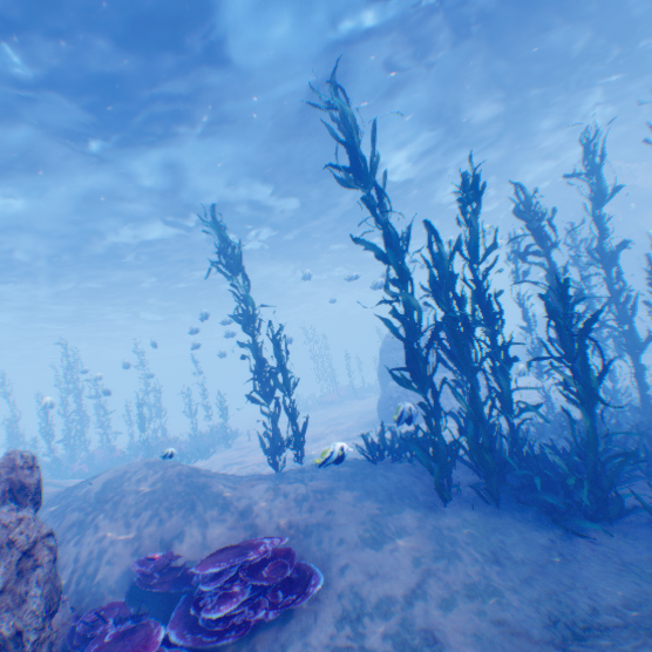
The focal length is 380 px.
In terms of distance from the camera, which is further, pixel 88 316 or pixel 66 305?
pixel 88 316

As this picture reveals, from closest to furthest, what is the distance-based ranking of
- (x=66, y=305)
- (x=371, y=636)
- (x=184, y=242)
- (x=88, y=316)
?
1. (x=371, y=636)
2. (x=184, y=242)
3. (x=66, y=305)
4. (x=88, y=316)

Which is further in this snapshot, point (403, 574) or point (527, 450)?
point (527, 450)

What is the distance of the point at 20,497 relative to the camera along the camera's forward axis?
4805 mm

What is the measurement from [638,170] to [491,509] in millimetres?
31880

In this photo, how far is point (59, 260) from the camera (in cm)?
2213

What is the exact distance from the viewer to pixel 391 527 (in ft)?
19.0

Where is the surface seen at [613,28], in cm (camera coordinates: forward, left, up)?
(1380, -1004, 1036)

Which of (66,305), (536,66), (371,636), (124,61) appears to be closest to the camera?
(371,636)

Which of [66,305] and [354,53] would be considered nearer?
[354,53]

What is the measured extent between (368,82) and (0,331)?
127 feet

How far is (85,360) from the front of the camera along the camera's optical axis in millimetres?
61955

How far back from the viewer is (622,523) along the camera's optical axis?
558cm

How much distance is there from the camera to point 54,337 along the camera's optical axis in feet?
134

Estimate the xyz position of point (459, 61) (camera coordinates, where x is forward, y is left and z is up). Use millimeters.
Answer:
(13614, -4628, 9213)

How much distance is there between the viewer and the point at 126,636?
3998mm

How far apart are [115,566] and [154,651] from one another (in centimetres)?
250

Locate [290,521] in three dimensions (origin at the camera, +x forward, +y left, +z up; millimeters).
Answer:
(6278, 619, -3347)

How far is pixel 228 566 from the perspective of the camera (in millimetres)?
4527

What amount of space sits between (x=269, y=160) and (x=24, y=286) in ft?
65.8

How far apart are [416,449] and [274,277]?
1232 inches

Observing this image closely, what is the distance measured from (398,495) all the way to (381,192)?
17.6ft

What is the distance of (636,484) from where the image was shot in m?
6.67
